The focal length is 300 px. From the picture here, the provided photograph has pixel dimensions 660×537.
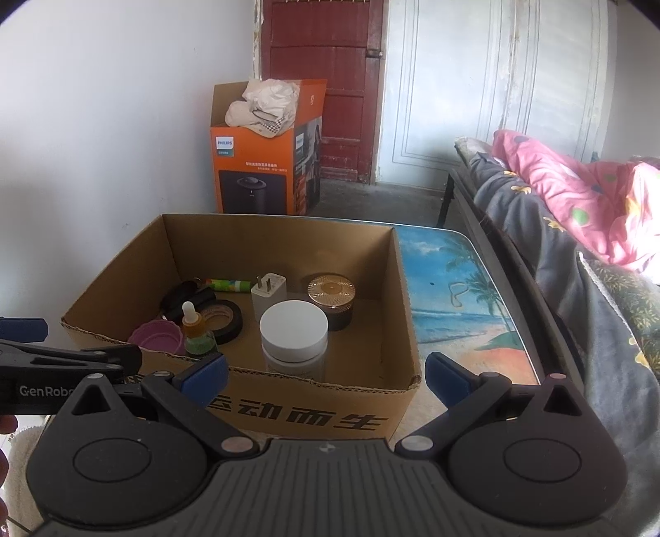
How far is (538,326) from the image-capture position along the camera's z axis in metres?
0.425

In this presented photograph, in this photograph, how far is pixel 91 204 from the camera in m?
0.731

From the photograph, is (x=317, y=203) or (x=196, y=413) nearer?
(x=196, y=413)

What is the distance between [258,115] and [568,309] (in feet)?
4.180

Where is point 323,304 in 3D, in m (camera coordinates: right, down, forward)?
(-0.005, 0.024, 0.335)

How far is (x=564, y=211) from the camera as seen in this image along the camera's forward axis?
562 millimetres

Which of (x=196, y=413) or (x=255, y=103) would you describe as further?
(x=255, y=103)

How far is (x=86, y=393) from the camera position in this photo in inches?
2.47

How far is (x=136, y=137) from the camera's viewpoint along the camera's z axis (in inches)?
33.69

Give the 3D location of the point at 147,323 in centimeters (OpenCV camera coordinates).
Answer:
(-21.1, 4.9, 31.5)

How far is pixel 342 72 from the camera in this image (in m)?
1.586

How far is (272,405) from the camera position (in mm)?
208

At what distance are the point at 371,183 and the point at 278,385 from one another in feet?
6.543

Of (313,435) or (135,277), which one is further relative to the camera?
(135,277)

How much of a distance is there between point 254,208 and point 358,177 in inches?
34.99

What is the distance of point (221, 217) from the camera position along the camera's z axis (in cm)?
35.4

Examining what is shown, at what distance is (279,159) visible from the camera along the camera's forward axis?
1.222m

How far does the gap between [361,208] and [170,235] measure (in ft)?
4.726

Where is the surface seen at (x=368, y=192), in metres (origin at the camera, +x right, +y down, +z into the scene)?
(0.262, -0.565, 1.897)

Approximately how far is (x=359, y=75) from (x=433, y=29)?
57.4 centimetres

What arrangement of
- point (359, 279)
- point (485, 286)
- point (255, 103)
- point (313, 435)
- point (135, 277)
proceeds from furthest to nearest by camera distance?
point (255, 103)
point (485, 286)
point (359, 279)
point (135, 277)
point (313, 435)

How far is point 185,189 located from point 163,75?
1.760 feet

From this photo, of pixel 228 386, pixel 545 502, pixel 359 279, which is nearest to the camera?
pixel 545 502
